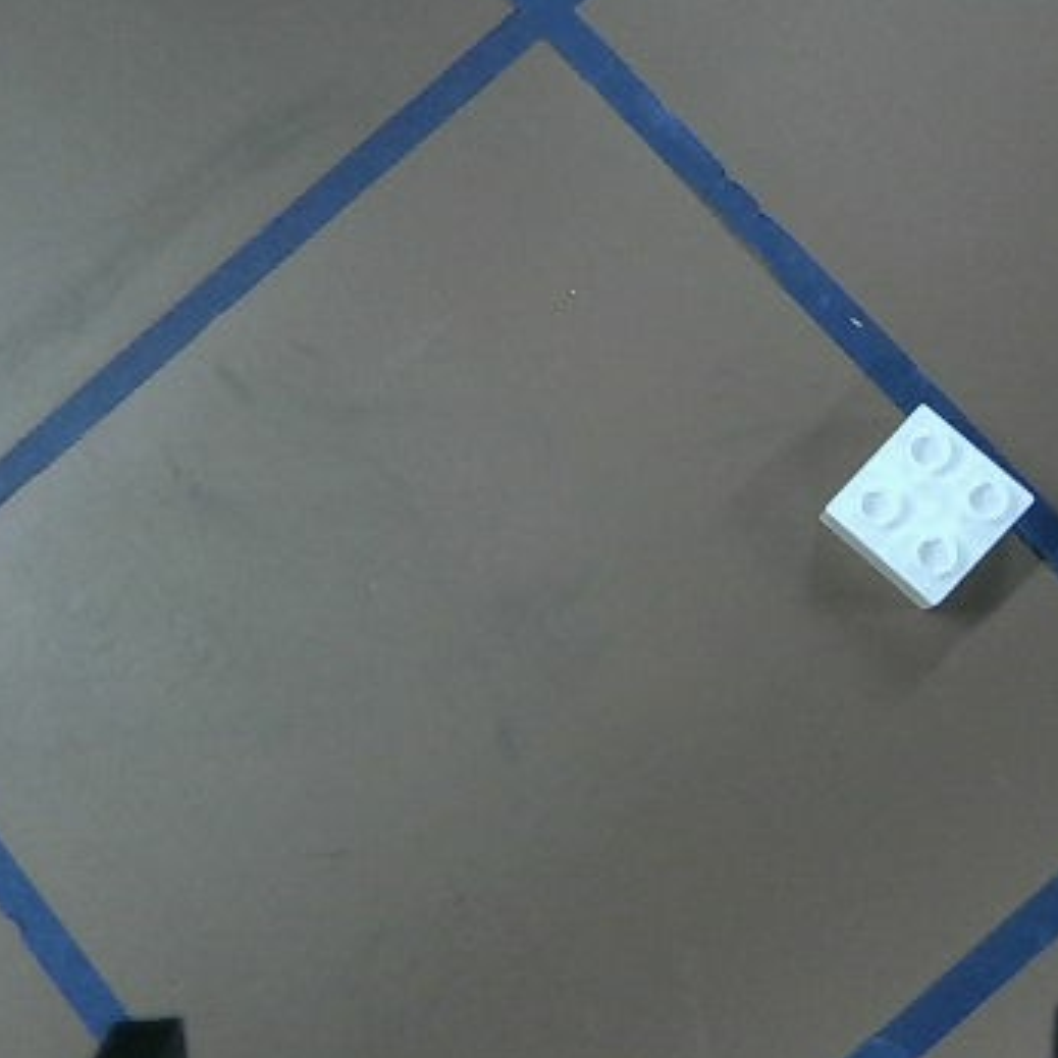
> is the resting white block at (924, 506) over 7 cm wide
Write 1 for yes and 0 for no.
0
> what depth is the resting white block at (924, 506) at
Roughly 30.7 cm
